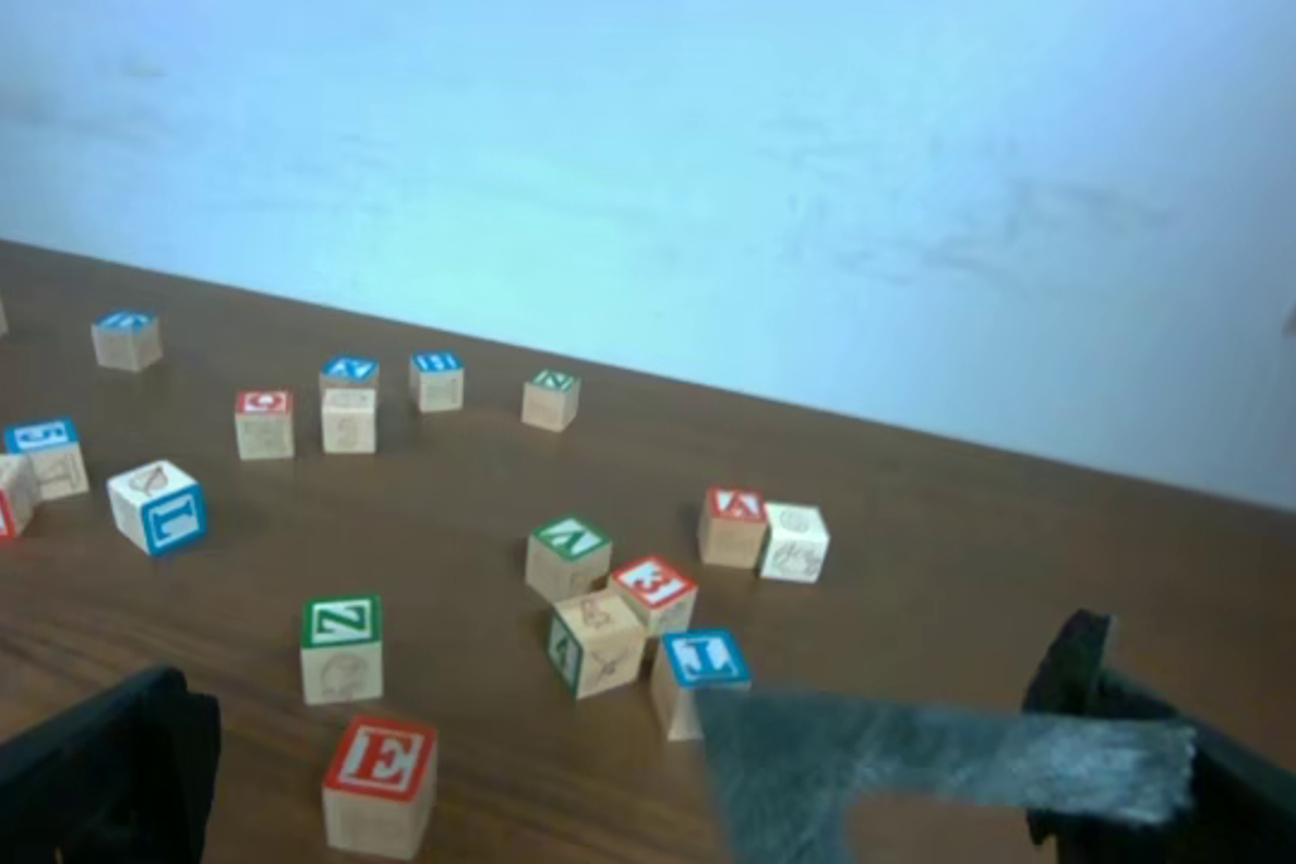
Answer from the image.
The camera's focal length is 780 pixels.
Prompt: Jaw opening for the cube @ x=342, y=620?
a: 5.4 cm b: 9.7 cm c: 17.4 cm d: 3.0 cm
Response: d

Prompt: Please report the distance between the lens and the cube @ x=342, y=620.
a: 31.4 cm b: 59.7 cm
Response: a

